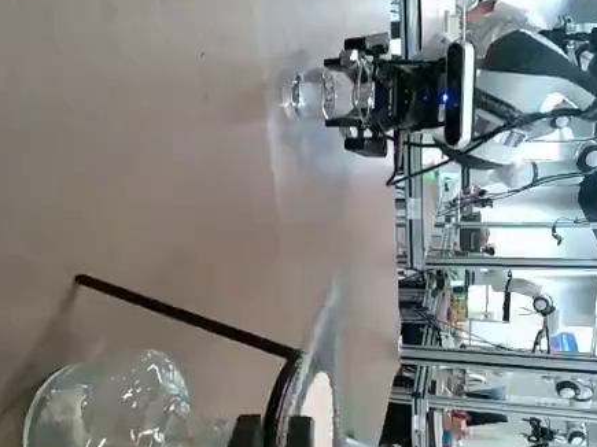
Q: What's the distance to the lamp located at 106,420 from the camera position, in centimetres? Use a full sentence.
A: Along the camera's viewing axis, the lamp located at 106,420 is 23.1 cm out.
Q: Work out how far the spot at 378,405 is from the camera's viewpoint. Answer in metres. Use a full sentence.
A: The range from the camera to the spot at 378,405 is 1.108 m.
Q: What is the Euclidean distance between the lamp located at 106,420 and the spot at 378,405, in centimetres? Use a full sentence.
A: The distance of the lamp located at 106,420 from the spot at 378,405 is about 96.2 cm.
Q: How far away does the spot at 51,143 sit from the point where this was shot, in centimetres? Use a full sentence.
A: The z-distance from the camera to the spot at 51,143 is 25.5 cm.
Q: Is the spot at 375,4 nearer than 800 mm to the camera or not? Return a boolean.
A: false
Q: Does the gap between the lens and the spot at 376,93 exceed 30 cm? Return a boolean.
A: true
